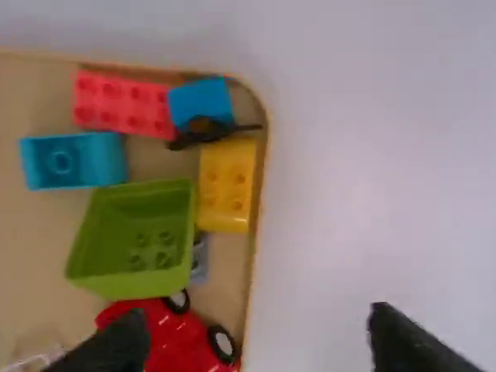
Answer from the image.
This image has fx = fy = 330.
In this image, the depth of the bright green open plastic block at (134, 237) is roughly 190 millimeters.
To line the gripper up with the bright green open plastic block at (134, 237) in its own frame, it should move 73 millimeters left and 29 millimeters down.
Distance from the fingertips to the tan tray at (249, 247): 123 millimeters.
